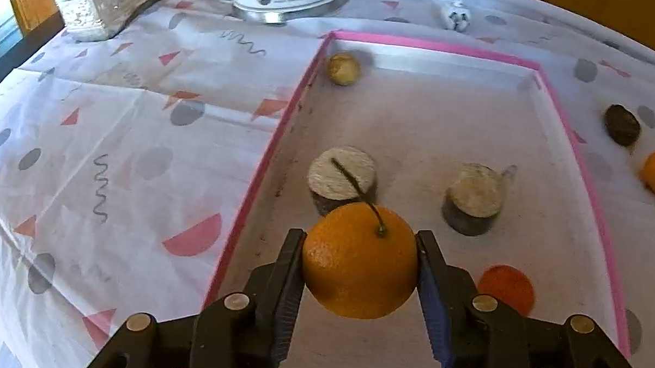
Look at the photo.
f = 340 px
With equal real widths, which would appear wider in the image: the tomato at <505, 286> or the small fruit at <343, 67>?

the tomato

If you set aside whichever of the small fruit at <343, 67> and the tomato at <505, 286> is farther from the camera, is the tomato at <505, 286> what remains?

yes

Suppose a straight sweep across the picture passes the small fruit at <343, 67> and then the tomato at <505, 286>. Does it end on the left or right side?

right

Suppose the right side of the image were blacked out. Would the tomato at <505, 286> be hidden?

yes

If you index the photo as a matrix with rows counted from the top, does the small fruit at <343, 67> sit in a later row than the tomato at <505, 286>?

no

